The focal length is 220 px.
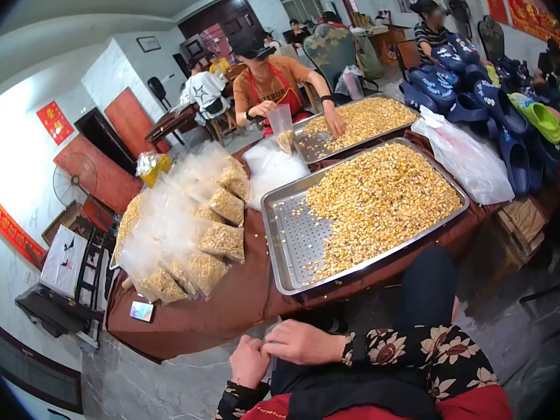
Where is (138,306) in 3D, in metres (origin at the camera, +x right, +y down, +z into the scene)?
(-0.589, 0.414, 0.696)

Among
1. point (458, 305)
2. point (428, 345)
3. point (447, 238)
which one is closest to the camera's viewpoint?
point (428, 345)

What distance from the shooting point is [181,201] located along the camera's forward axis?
790 millimetres

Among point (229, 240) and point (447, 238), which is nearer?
point (447, 238)

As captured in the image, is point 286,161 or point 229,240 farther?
point 286,161

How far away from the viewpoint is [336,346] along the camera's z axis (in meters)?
0.309

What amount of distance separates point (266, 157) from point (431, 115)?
2.627ft

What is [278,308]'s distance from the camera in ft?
1.725

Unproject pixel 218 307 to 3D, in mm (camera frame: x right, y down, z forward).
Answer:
(-186, 300, 594)

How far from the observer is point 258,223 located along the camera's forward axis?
0.749m

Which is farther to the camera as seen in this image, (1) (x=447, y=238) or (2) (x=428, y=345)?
(1) (x=447, y=238)

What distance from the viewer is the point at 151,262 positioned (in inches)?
26.33

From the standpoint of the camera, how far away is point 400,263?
0.447 metres

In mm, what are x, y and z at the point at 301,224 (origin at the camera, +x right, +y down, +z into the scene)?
(69, 46, 684)

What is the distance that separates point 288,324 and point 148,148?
551.7 centimetres

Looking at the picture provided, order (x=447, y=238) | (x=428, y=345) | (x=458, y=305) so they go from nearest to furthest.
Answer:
(x=428, y=345)
(x=447, y=238)
(x=458, y=305)

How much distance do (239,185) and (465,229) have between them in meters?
0.796

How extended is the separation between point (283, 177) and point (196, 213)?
0.367m

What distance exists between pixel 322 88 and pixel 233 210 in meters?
0.719

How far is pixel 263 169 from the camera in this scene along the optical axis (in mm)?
950

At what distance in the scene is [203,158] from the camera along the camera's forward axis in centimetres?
88.6

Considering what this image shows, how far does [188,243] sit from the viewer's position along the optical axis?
0.671m

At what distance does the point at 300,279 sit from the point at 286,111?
0.692 m
